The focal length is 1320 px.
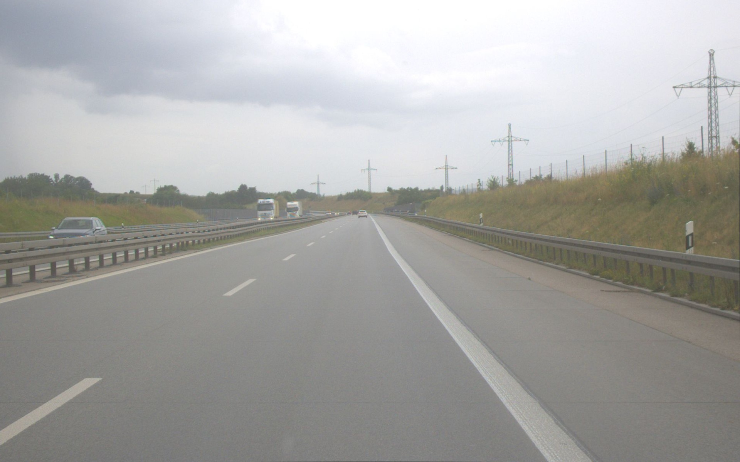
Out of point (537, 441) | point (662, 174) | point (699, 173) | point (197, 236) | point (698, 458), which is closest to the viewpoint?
point (698, 458)

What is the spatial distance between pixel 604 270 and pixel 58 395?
2100cm

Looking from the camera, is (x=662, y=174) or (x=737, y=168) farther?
(x=662, y=174)

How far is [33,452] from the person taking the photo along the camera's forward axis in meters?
8.30

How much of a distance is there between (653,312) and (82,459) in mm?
13525

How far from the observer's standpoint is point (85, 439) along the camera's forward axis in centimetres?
886

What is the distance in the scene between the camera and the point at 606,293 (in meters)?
24.7

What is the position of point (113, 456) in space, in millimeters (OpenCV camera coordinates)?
(-1579, 1423, 8224)

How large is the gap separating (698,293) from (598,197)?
29288mm

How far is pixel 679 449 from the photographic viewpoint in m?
8.56

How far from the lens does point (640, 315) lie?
19.3m

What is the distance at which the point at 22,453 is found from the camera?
27.2 ft

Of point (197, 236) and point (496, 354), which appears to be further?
point (197, 236)

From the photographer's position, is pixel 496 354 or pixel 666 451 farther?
pixel 496 354

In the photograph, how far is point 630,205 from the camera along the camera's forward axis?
43469mm

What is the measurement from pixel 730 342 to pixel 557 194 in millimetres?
48997

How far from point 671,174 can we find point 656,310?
20.0 m

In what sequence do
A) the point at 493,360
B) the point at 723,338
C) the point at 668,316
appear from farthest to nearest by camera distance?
the point at 668,316
the point at 723,338
the point at 493,360

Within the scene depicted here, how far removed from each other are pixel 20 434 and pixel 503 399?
3926mm

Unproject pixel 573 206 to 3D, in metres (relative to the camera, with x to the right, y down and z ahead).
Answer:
(8.73, -0.82, 56.04)

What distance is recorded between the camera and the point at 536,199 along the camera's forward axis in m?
71.6

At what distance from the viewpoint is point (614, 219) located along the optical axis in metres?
41.9

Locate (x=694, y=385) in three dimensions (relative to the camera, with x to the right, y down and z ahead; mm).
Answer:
(2889, 1401, 11678)
